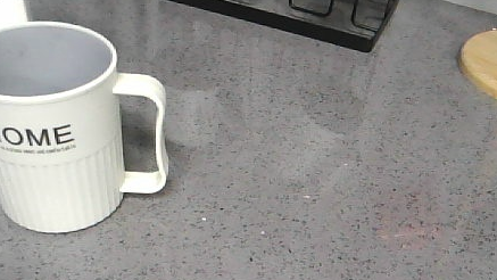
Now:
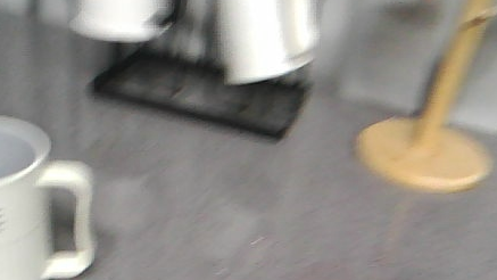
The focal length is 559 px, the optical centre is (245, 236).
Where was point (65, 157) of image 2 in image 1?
[133, 66]
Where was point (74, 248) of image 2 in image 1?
[152, 165]
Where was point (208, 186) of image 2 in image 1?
[289, 101]
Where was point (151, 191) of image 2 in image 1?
[228, 105]
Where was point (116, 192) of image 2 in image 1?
[190, 105]
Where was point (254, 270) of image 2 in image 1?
[340, 196]
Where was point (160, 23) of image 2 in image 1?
out of view
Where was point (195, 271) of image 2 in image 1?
[276, 194]
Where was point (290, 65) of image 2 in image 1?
out of view
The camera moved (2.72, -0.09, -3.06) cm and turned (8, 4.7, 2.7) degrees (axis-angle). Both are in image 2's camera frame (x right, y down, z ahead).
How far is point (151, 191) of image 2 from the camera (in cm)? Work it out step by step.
Match in image 1: (228, 105)
Lens distortion: small
Without the rotation = (228, 105) rotated by (-8, -4.7, -2.7) degrees = (178, 187)
Shift in x = 178 − 151 = 27 px
Pixels from centre = 178 − 245 = -67 px
Depth = (focal length × move right − pixels from centre × move ahead) / shift = (559 × 2.72 − (-67) × (-3.06)) / 27 = (1520.48 − 205.02) / 27 = 1315.46 / 27 = 48.7 cm
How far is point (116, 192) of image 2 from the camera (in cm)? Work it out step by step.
Match in image 1: (190, 105)
Lens distortion: small
Without the rotation = (190, 105) rotated by (-8, -4.7, -2.7) degrees = (141, 188)
Shift in x = 141 − 116 = 25 px
Pixels from centre = 141 − 245 = -104 px
Depth = (focal length × move right − pixels from centre × move ahead) / shift = (559 × 2.72 − (-104) × (-3.06)) / 25 = (1520.48 − 318.24) / 25 = 1202.24 / 25 = 48.1 cm
